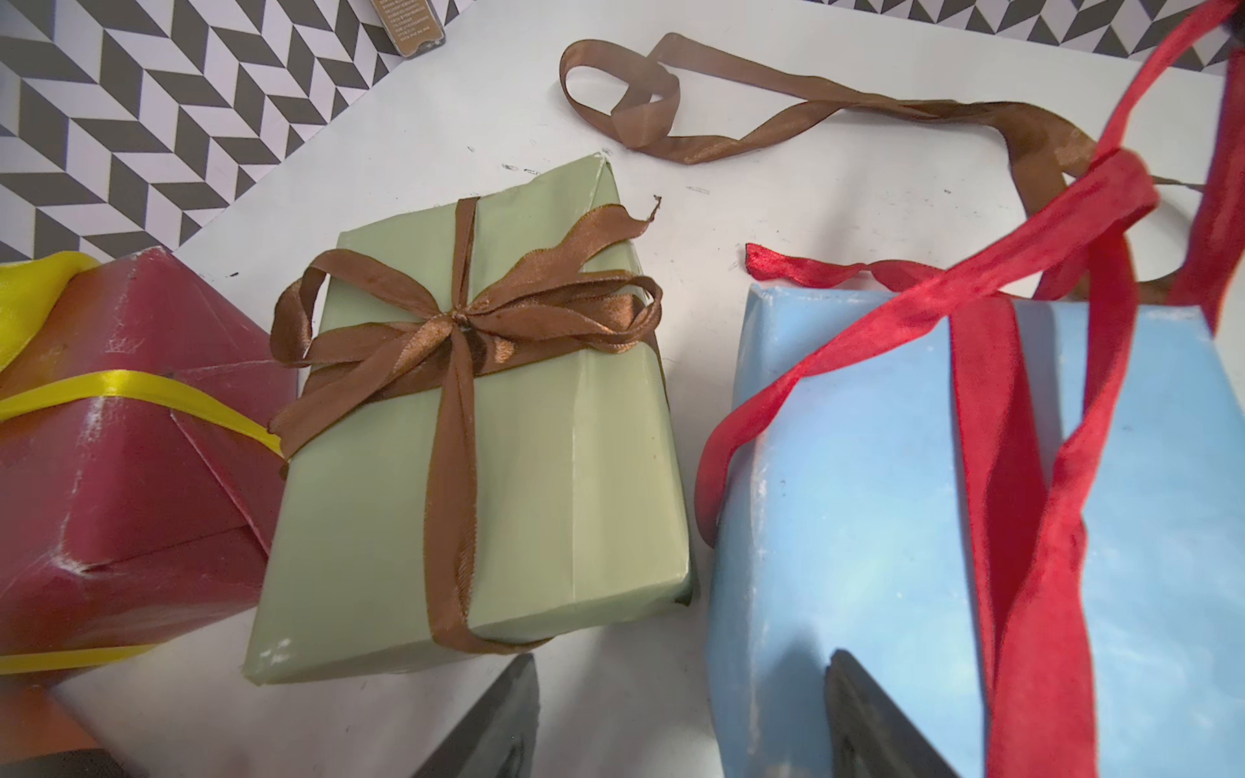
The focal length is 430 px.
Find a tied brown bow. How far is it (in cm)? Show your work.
Location: (551, 312)
Edges: (451, 647), (471, 199)
Size in the image = √((471 − 451)² + (647 − 199)²) = 448 px
Actual size ≈ 16.2 cm
Distance from the camera = focal length × actual size ÷ size in the image = 430 × 16.2 ÷ 448 = 15.5 cm
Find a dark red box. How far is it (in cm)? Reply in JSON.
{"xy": [140, 498], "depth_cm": 14.5}
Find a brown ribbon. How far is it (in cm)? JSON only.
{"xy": [1048, 147], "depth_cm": 26.1}
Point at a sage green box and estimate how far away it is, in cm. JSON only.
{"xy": [581, 549], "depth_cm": 12.6}
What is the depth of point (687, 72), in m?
0.344
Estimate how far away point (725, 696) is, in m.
0.099
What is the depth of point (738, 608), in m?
0.099
